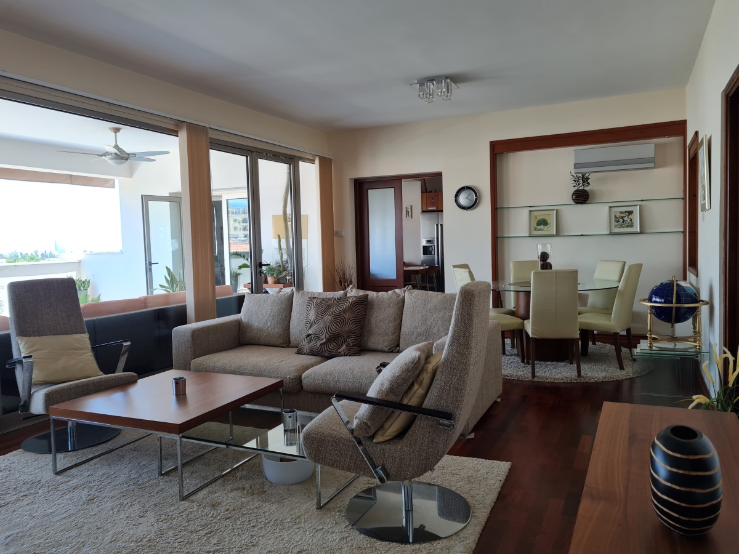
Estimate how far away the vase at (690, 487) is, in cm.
132.9
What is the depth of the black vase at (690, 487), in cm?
132.9
